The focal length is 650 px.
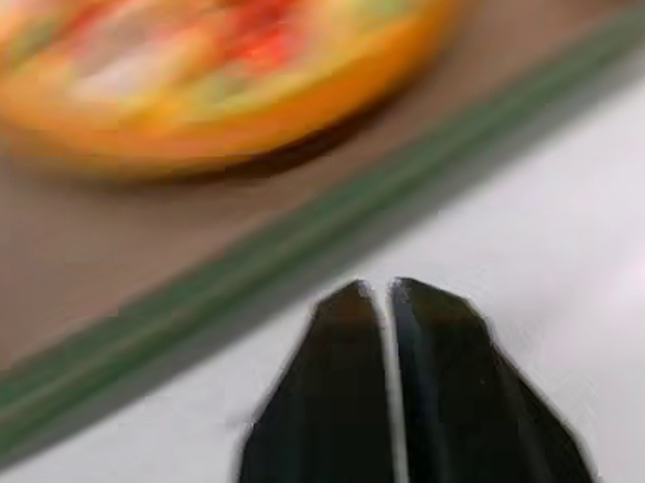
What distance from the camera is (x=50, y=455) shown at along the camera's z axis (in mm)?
147

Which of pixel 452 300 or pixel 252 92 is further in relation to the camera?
pixel 252 92

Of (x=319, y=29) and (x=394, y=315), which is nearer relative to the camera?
(x=394, y=315)

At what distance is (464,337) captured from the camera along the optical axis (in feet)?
0.256

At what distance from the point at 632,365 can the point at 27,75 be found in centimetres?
16.0

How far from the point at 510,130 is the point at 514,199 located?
0.018 m

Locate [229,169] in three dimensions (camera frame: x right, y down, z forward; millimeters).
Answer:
(-25, -19, 173)

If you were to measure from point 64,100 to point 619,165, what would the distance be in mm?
140

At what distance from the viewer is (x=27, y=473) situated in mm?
146

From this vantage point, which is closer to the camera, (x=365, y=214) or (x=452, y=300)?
(x=452, y=300)

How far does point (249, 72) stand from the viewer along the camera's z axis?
6.15 inches

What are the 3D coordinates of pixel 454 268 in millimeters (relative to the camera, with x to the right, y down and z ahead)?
(32, 7, 158)

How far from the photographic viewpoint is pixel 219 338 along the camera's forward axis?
15.5cm

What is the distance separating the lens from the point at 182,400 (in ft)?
0.495

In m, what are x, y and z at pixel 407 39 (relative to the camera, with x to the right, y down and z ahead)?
(0.021, -0.049, 0.159)

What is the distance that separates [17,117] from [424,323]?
12.2cm

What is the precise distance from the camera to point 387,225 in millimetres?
162

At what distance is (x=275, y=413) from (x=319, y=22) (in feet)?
0.377

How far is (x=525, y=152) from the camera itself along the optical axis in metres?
0.167

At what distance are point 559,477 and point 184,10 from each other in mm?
141

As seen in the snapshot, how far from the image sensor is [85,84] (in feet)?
0.521
